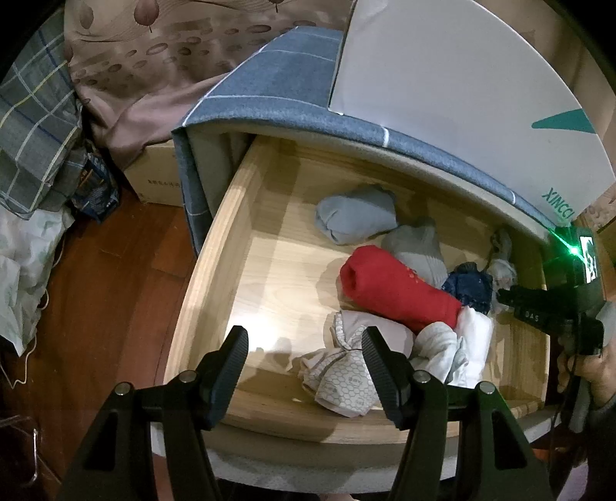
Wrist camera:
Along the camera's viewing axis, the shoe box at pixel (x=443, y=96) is one hundred two millimetres out.
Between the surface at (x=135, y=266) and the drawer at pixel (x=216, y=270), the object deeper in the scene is the surface at (x=135, y=266).
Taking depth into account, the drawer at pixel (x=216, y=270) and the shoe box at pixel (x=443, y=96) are one hundred ninety-three millimetres apart.
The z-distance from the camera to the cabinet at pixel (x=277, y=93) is one hundred thirty-seven millimetres.
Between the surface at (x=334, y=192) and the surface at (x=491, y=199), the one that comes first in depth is the surface at (x=491, y=199).
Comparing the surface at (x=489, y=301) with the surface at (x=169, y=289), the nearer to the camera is the surface at (x=489, y=301).
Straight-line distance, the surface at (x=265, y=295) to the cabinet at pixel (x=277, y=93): one hundred seventy-nine millimetres.
